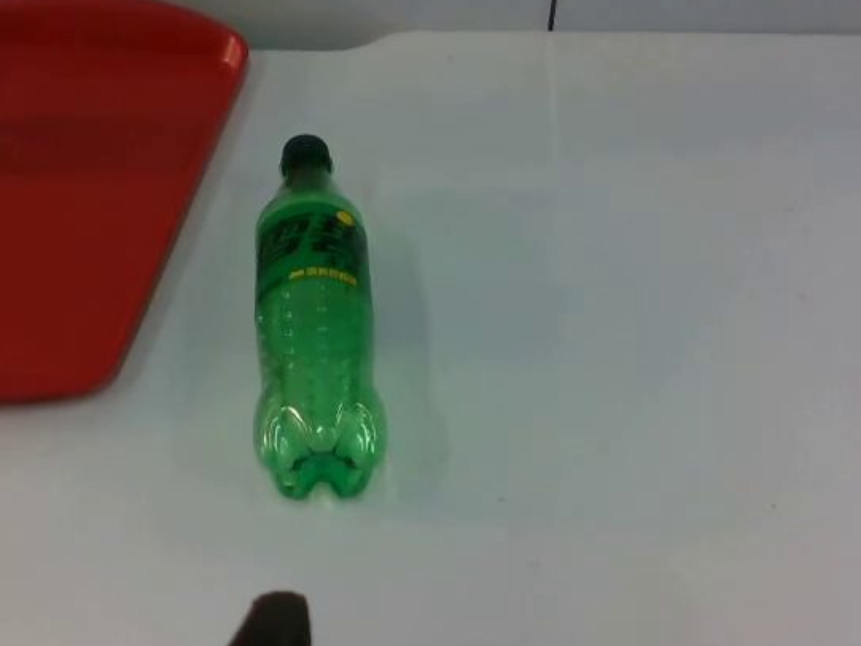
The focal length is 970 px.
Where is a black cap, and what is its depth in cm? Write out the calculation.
Position in the image: (303, 150)
Endpoints: (283, 155), (329, 152)
Apparent size = √((329 - 283)² + (155 - 152)²) = 46 px
Physical size ≈ 2.7 cm
Distance from the camera = focal length · physical size / apparent size = 970 · 2.7 / 46 = 56.9 cm
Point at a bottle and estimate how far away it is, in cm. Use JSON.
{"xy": [320, 431], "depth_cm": 43.7}
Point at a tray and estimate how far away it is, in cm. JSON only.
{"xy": [2, 276], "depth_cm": 56.6}
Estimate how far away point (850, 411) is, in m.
0.49
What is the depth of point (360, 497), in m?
0.46
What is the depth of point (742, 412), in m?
0.49
